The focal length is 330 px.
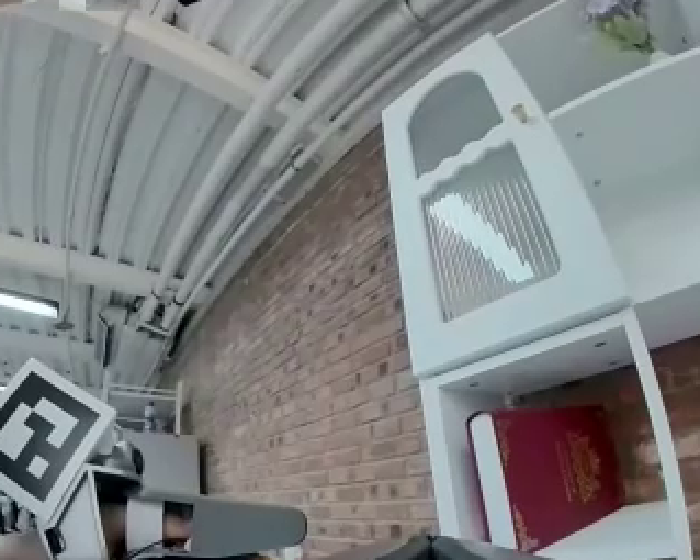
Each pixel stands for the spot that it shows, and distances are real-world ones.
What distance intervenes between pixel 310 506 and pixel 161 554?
1.141 meters

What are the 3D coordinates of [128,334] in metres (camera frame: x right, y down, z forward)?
(-2.252, 0.435, 3.205)

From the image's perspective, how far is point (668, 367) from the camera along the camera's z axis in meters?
0.395

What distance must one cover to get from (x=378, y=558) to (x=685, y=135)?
2.370ft

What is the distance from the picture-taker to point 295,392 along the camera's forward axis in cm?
131.0

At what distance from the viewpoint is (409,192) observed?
0.607 metres

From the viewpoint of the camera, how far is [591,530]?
266mm

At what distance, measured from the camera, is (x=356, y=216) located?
4.439 feet

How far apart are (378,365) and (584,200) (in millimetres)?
760

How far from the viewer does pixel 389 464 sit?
821 mm

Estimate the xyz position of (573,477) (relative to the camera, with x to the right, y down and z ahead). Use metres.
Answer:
(0.296, 0.256, 0.323)

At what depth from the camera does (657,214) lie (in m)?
0.455

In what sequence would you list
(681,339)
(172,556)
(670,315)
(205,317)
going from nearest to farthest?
(172,556), (670,315), (681,339), (205,317)

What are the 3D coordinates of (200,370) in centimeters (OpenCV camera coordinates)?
(-115.5, 63.0, 246.7)

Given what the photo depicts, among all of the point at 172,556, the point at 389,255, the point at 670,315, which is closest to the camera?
the point at 172,556

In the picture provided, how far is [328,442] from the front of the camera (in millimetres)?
1057

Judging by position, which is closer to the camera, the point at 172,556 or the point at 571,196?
the point at 172,556

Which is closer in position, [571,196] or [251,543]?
[251,543]

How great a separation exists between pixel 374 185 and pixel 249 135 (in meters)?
0.628

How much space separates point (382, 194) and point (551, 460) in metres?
1.101

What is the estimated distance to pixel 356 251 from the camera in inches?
50.01

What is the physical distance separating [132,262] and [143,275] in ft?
0.483

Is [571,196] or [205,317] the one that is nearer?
[571,196]
